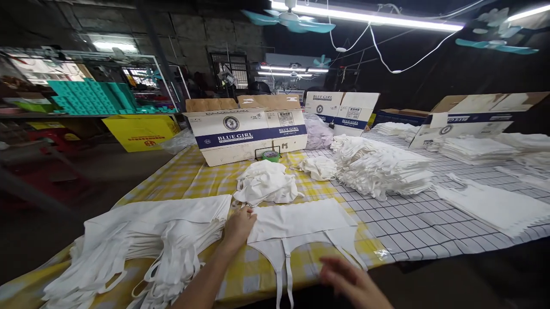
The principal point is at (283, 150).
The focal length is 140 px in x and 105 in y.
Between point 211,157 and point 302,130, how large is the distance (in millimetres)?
572

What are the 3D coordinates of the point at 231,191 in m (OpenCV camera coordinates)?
(-0.209, 0.215, 0.544)

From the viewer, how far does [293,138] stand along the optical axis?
2.788 ft

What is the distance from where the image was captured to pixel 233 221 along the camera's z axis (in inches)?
13.60

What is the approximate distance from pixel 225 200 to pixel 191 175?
0.320 meters

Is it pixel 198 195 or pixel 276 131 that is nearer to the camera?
pixel 198 195

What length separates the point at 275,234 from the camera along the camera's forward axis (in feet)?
1.231

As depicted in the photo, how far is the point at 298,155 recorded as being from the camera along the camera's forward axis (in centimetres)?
85.0

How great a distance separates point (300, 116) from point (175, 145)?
842mm

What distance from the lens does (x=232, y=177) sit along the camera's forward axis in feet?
2.092

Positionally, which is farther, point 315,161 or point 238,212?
point 315,161

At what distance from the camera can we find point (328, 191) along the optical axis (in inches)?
21.75

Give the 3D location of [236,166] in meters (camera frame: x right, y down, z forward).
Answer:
(-0.255, 0.107, 0.729)

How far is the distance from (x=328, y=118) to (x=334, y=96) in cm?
23.3

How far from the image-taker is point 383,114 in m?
2.293

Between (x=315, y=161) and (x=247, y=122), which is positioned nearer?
(x=315, y=161)

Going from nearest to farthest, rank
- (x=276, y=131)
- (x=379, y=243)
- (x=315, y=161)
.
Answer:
(x=379, y=243), (x=315, y=161), (x=276, y=131)

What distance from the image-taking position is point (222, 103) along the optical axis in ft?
2.292

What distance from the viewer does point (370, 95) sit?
36.80 inches

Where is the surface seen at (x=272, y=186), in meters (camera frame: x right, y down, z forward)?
(-0.044, 0.172, 0.505)

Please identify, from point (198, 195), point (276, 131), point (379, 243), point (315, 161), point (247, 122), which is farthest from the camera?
point (276, 131)

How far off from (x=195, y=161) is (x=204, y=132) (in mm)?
253

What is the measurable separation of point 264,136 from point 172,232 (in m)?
0.594
